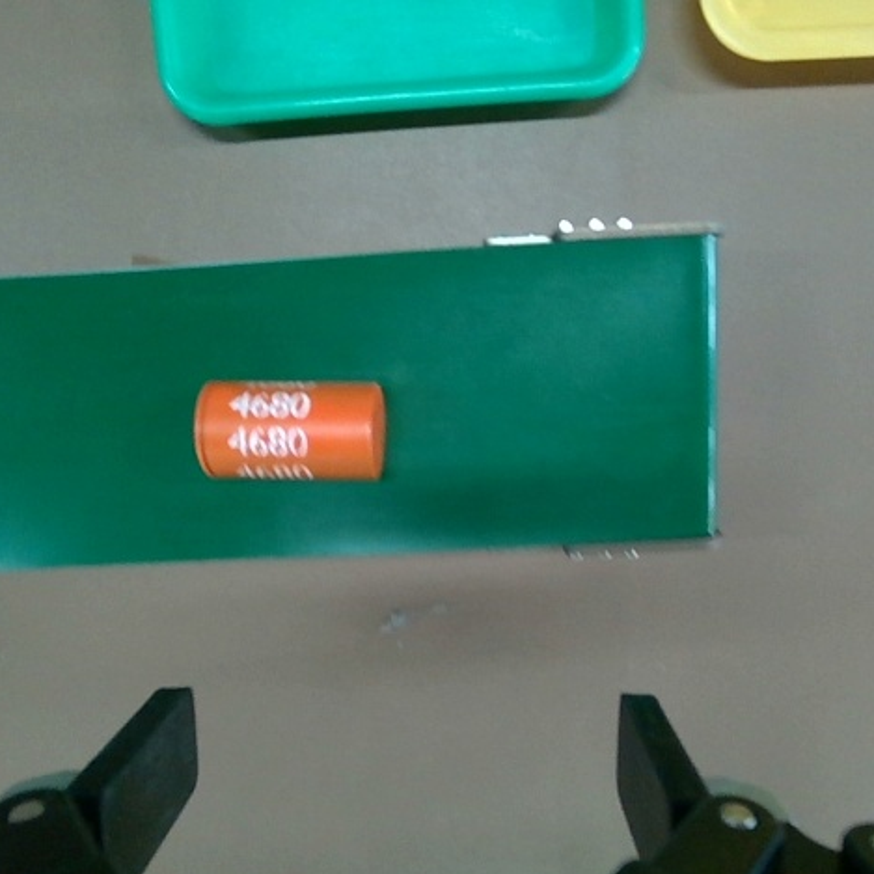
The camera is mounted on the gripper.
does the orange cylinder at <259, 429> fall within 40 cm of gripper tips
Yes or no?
yes
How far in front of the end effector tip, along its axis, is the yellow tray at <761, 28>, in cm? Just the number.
25.0
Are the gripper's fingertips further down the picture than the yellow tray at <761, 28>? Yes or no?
yes
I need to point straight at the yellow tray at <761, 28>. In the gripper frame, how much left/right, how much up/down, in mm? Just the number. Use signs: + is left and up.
-174, 259
